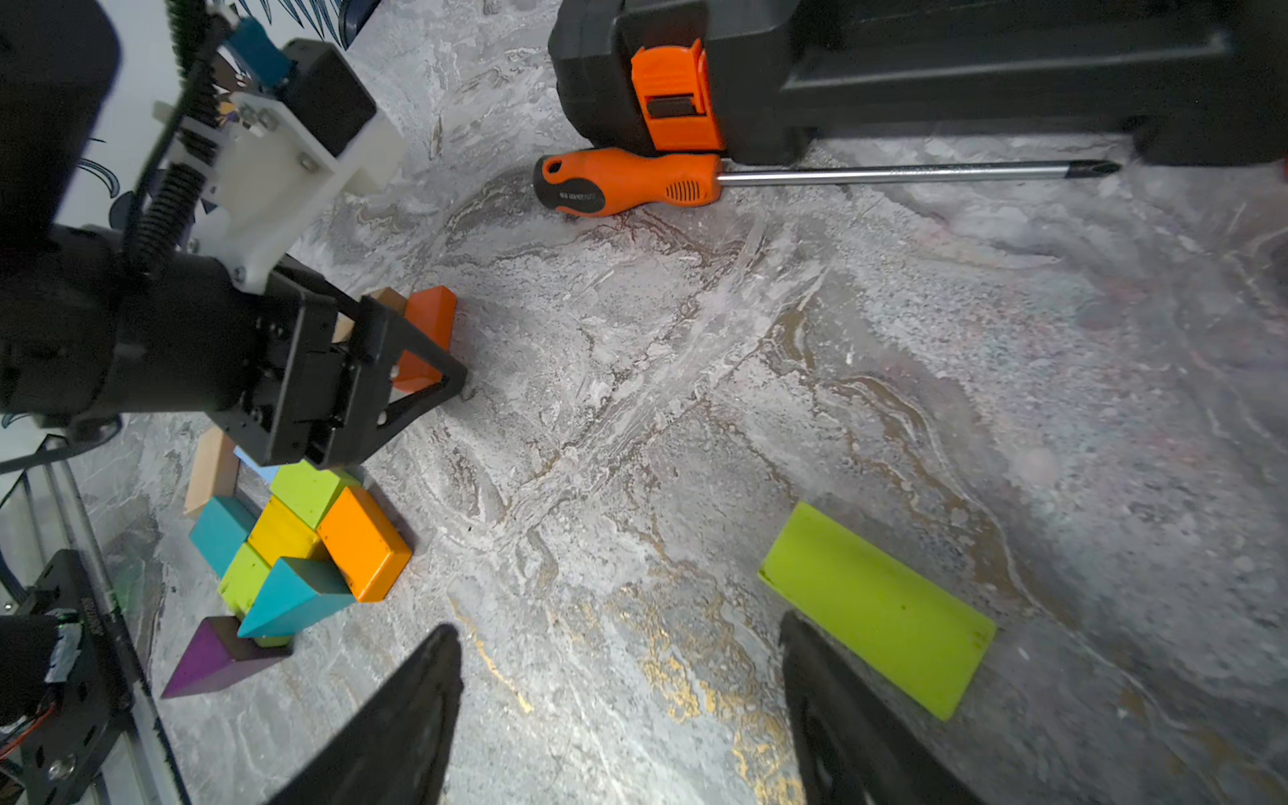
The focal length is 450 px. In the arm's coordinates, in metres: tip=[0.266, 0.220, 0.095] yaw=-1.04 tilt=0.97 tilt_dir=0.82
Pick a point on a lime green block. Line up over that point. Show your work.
Lime green block: pixel (914, 632)
Going straight down, the gripper lands at: (711, 640)
Error right in the image ≈ 0.063 m
Error up in the image ≈ 0.003 m
Image right, in the arm's axes = (cos(yaw), sin(yaw)) = (cos(-1.04), sin(-1.04)) = (0.506, -0.862)
Image up, in the arm's axes = (-sin(yaw), cos(yaw)) = (0.862, 0.506)
Move = error right · image right + error up · image up = 0.063 · (0.506, -0.862) + 0.003 · (0.862, 0.506) = (0.034, -0.053) m
New position = tip + move = (0.266, 0.220) + (0.034, -0.053) = (0.300, 0.167) m
Length of the move = √(0.034² + (-0.053)²) = 0.063 m
Lined up before moving (within 0.02 m)? 0.063 ≥ 0.02, so no
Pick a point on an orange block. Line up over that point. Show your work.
Orange block: pixel (364, 543)
Going straight down, the gripper lands at: (711, 640)
Error right in the image ≈ -0.177 m
Error up in the image ≈ 0.038 m
Image right, in the arm's axes = (cos(yaw), sin(yaw)) = (cos(-1.04), sin(-1.04)) = (0.506, -0.862)
Image up, in the arm's axes = (-sin(yaw), cos(yaw)) = (0.862, 0.506)
Move = error right · image right + error up · image up = -0.177 · (0.506, -0.862) + 0.038 · (0.862, 0.506) = (-0.057, 0.172) m
New position = tip + move = (0.266, 0.220) + (-0.057, 0.172) = (0.209, 0.392) m
Length of the move = √((-0.057)² + 0.172²) = 0.181 m
Lined up before moving (within 0.02 m)? 0.181 ≥ 0.02, so no
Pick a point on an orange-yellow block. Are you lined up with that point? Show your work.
Orange-yellow block: pixel (284, 534)
Going straight down, the gripper lands at: (711, 640)
Error right in the image ≈ -0.245 m
Error up in the image ≈ 0.045 m
Image right, in the arm's axes = (cos(yaw), sin(yaw)) = (cos(-1.04), sin(-1.04)) = (0.506, -0.862)
Image up, in the arm's axes = (-sin(yaw), cos(yaw)) = (0.862, 0.506)
Move = error right · image right + error up · image up = -0.245 · (0.506, -0.862) + 0.045 · (0.862, 0.506) = (-0.085, 0.234) m
New position = tip + move = (0.266, 0.220) + (-0.085, 0.234) = (0.181, 0.454) m
Length of the move = √((-0.085)² + 0.234²) = 0.249 m
Lined up (within 0.02 m)? 0.249 ≥ 0.02, so no
